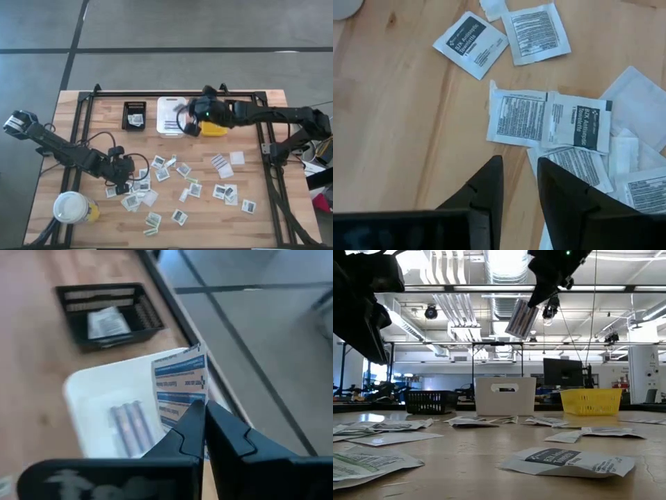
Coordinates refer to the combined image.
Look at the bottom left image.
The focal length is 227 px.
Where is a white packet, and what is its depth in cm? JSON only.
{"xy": [106, 321], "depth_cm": 39.7}
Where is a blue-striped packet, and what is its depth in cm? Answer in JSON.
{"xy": [180, 389], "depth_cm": 13.8}
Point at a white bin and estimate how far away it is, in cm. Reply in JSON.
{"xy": [99, 406], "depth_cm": 33.7}
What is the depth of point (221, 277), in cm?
225.5
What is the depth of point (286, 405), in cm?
175.2
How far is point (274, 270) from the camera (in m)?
2.797
